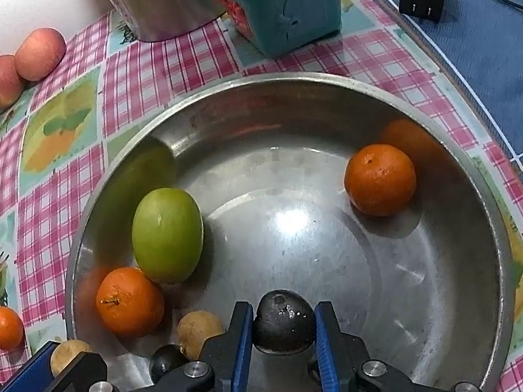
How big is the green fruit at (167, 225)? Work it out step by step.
Real size: about 4.9 cm
Edge pixels: (167, 187), (167, 283)
Apparent size = 283 - 187 = 96 px
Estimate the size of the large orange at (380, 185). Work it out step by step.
Real size: about 3.5 cm
Edge pixels: (380, 144), (380, 216)
Apparent size = 216 - 144 = 72 px
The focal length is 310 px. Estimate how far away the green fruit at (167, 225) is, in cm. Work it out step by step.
Depth = focal length * real size / apparent size = 310 * 4.9 / 96 = 15.8 cm
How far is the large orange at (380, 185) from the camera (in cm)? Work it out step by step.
Depth = focal length * real size / apparent size = 310 * 3.5 / 72 = 15.1 cm
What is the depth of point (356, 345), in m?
0.092
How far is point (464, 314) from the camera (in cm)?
12.7
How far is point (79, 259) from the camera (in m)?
0.155
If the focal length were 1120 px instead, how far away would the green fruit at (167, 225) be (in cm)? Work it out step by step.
Depth = focal length * real size / apparent size = 1120 * 4.9 / 96 = 57.2 cm
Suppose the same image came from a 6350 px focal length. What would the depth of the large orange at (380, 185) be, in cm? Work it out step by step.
Depth = focal length * real size / apparent size = 6350 * 3.5 / 72 = 308.7 cm
